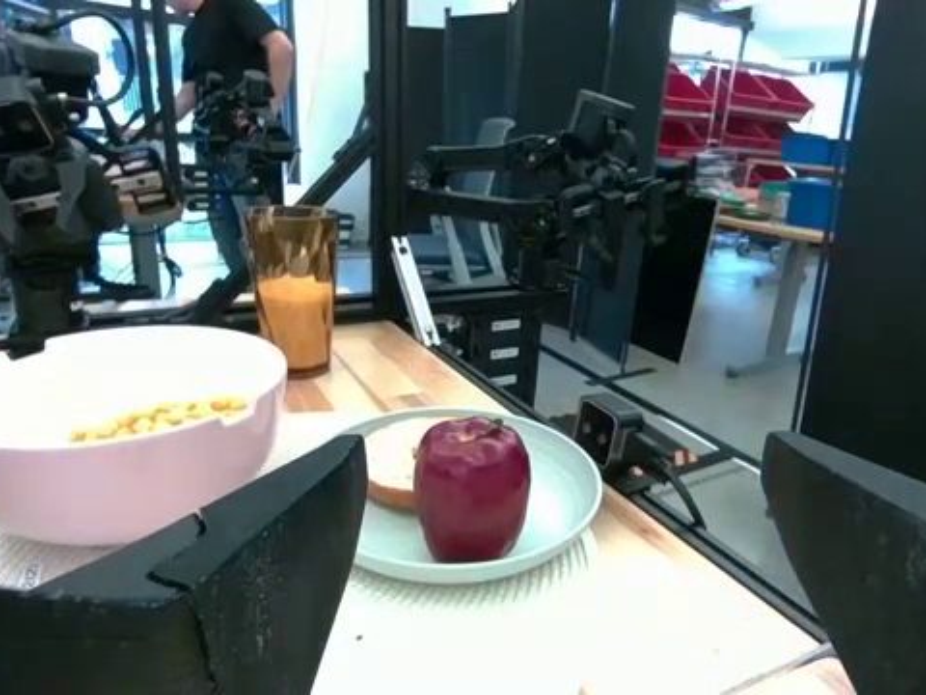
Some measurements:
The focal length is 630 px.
Give the depth of the bowl at <80, 425> relative to the camera.
41.7cm

width of the apple at <473, 487>?
6.3cm

Range to the apple at <473, 487>?
32.5cm

